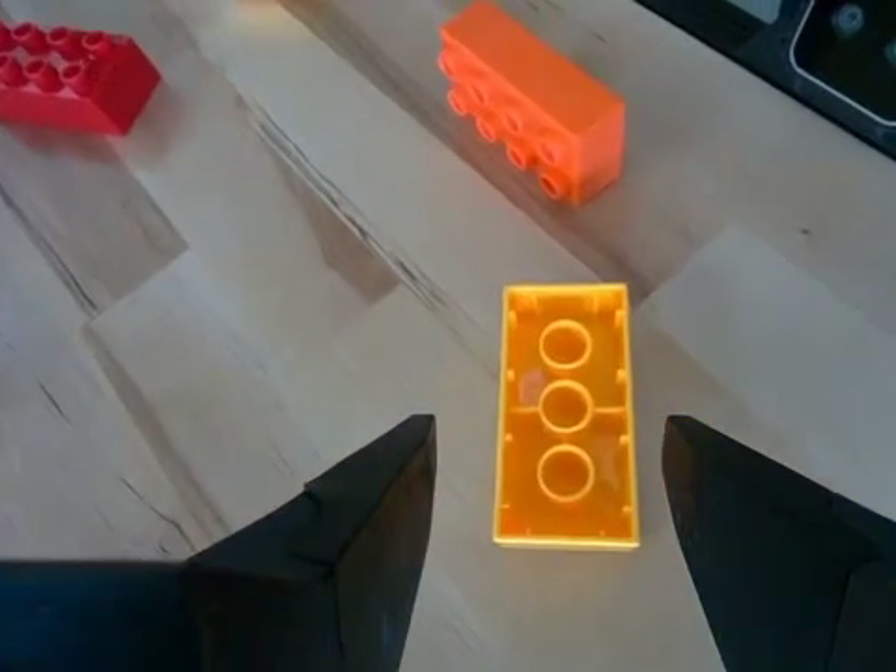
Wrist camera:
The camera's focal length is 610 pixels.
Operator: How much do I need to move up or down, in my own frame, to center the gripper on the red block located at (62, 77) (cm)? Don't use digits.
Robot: up: seven centimetres
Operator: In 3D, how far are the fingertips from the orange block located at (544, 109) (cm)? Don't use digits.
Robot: eleven centimetres
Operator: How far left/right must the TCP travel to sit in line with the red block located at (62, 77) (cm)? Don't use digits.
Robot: left: seventeen centimetres
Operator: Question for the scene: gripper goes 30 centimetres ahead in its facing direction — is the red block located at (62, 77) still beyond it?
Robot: no
